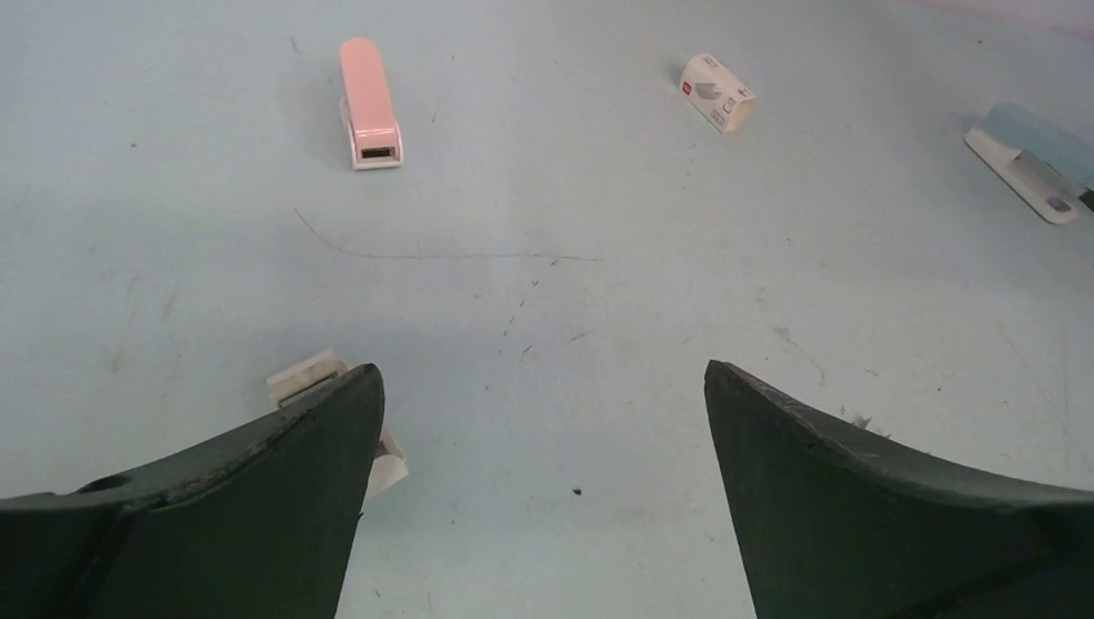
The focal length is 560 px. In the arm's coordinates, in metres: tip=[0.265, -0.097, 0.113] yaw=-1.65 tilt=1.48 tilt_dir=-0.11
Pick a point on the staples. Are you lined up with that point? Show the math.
Staples: at (717, 94)
Going straight down, the gripper lands at: (491, 490)
Error right in the image ≈ 0.144 m
Error up in the image ≈ 0.279 m
Image right, in the arm's axes = (cos(yaw), sin(yaw)) = (cos(-1.65), sin(-1.65)) = (-0.079, -0.997)
Image up, in the arm's axes = (-sin(yaw), cos(yaw)) = (0.997, -0.079)
Move = error right × image right + error up × image up = 0.144 × (-0.079, -0.997) + 0.279 × (0.997, -0.079) = (0.267, -0.166) m
Goal = tip + move = (0.265, -0.097) + (0.267, -0.166) = (0.532, -0.263) m
Distance to move = √(0.267² + (-0.166)²) = 0.314 m
Lined up (within 0.02 m)? 0.314 ≥ 0.02, so no
